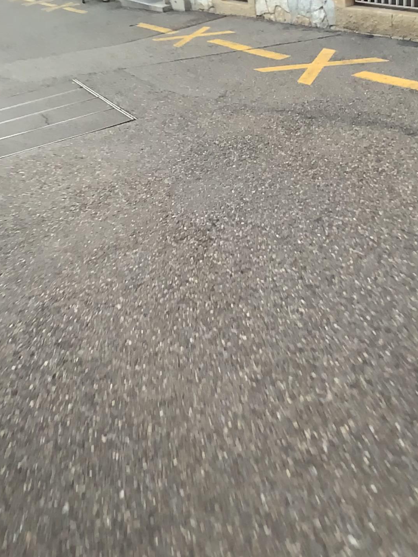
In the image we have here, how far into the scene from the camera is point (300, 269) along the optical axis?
8.49ft

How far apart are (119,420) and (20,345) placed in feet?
2.34

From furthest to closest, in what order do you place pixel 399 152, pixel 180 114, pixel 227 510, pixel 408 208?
1. pixel 180 114
2. pixel 399 152
3. pixel 408 208
4. pixel 227 510

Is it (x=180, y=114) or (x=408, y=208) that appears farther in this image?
(x=180, y=114)

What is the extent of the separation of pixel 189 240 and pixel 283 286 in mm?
677

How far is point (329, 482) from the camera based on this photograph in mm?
1645

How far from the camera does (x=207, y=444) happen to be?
1.85 m

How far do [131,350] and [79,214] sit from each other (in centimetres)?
148

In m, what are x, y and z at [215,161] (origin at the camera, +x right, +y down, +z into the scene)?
(0.04, -0.74, 3.89)

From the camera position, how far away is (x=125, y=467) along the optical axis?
1.84 meters

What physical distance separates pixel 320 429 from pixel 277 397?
0.20m

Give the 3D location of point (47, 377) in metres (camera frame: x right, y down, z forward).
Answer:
(-0.59, 0.36, 2.28)

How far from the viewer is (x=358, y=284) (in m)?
2.41

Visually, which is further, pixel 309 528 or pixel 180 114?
pixel 180 114

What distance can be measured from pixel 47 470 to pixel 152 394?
1.30ft

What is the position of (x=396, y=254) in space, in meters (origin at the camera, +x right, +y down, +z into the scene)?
(0.78, -0.10, 2.54)

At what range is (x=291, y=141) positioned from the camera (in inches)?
156

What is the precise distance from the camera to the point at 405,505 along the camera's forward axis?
1.54 metres

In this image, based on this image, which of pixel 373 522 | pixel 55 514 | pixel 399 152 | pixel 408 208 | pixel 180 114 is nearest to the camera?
pixel 373 522

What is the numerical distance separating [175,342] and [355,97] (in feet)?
9.65

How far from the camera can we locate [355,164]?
343 centimetres

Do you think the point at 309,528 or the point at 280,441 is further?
the point at 280,441

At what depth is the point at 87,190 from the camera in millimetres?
3866
